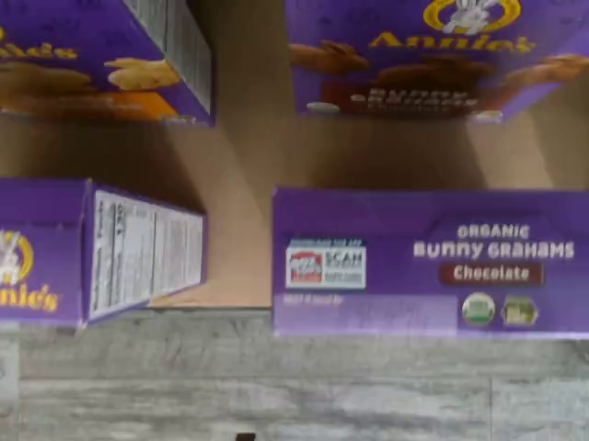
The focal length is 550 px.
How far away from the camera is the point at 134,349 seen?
1.453 feet

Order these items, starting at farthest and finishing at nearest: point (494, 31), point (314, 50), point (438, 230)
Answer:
point (314, 50), point (494, 31), point (438, 230)

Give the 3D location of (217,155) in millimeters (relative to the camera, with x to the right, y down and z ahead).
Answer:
(-57, -51, 375)

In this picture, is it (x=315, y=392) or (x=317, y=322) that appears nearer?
(x=317, y=322)

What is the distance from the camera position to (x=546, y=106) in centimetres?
37.2

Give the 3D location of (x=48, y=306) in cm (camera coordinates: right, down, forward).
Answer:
(-7.9, 2.4, 17.4)

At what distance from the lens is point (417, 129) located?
371mm

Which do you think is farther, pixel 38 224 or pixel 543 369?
pixel 543 369

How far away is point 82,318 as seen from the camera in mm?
175

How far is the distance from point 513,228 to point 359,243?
4.7 centimetres

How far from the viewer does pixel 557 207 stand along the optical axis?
6.70 inches

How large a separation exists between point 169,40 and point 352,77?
0.300 feet

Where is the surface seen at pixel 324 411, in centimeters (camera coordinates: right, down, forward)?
(1.7, 14.2, 43.9)

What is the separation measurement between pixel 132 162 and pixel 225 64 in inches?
3.56

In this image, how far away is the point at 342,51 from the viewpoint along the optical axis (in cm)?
24.8

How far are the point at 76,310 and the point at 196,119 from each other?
20.5 centimetres

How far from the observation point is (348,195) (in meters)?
0.17

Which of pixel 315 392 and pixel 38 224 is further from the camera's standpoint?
pixel 315 392

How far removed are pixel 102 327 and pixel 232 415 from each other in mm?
125

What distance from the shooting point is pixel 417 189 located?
1.219 feet

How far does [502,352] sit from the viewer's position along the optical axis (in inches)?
17.24

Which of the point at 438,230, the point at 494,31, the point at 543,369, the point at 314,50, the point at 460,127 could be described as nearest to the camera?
the point at 438,230
